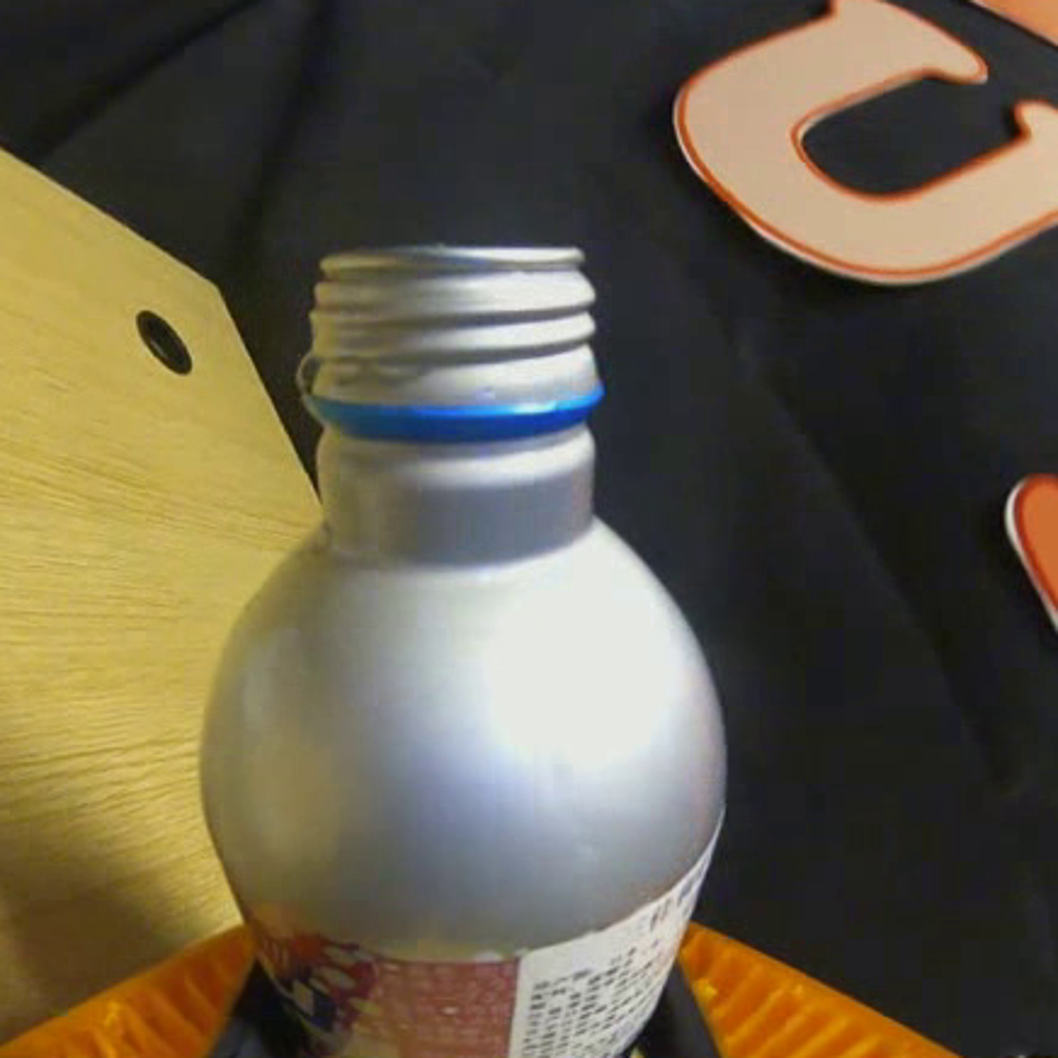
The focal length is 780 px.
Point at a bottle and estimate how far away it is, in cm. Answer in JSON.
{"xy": [462, 748], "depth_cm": 7.3}
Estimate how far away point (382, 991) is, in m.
0.08
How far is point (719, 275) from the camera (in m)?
0.44
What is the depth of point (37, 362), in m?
0.35
